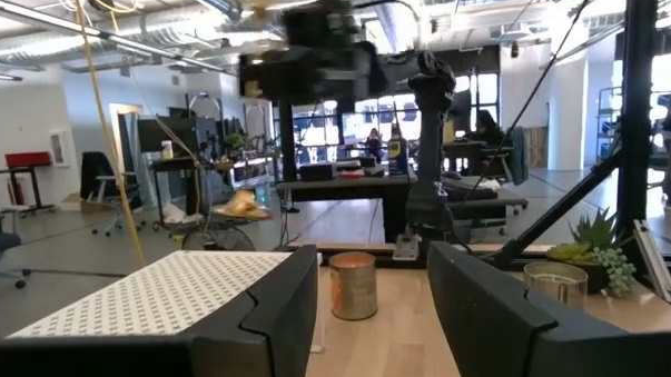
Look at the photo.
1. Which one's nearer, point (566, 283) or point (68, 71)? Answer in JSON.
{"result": "point (566, 283)"}
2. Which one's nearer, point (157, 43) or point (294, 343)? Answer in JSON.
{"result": "point (294, 343)"}
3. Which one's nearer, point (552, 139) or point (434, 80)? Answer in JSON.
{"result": "point (434, 80)"}
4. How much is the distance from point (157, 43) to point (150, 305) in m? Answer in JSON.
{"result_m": 5.338}
